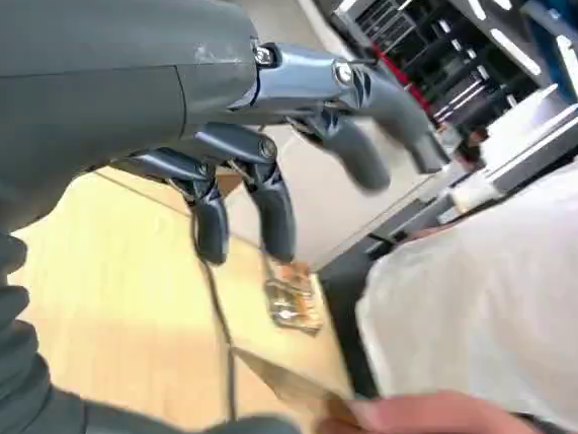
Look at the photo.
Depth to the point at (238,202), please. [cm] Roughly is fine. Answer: That's 52cm.
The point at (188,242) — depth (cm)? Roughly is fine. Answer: It's about 48cm away.
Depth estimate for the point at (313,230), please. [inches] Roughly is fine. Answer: Depth: 22in.
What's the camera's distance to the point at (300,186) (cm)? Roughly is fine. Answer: 52cm.
